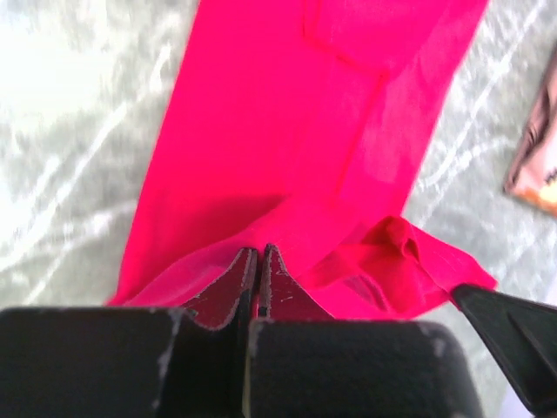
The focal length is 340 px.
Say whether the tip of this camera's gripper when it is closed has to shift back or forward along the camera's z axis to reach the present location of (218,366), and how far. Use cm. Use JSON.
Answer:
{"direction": "back", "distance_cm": 9.7}

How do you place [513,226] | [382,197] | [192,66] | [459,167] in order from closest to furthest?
[192,66], [382,197], [459,167], [513,226]

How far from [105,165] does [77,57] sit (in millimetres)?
63

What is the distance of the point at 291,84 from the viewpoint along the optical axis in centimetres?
25.7

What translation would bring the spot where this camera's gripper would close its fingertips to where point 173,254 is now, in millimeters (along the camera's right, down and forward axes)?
(-68, 13, 93)

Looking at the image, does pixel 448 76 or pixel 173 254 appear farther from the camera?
pixel 448 76

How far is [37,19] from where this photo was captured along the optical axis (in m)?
0.18

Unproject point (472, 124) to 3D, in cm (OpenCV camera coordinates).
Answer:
(22.1, -9.8, 38.3)

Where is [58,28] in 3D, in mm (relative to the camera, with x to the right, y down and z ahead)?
(-120, -101, 186)

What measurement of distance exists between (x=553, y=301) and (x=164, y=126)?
0.72m

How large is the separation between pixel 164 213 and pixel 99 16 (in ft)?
0.40

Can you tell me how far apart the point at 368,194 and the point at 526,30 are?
290mm

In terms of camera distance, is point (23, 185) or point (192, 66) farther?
point (192, 66)

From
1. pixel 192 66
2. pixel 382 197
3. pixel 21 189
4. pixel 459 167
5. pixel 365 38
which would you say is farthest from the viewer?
pixel 459 167

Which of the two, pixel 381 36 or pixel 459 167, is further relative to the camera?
pixel 459 167

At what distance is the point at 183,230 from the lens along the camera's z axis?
0.24 meters

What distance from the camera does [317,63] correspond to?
0.860ft

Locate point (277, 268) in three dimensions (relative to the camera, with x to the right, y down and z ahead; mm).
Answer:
(0, 19, 111)

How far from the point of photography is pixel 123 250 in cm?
22.9

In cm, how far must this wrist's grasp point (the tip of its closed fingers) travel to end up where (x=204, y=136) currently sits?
11.9

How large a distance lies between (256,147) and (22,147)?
5.68 inches

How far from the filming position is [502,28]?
14.58 inches

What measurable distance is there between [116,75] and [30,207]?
0.09 metres

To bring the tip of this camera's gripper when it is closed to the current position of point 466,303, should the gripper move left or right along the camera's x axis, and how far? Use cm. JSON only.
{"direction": "right", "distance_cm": 13.5}

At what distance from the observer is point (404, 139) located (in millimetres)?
329

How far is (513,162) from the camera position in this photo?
0.44 m

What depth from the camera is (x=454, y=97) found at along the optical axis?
35.8 cm
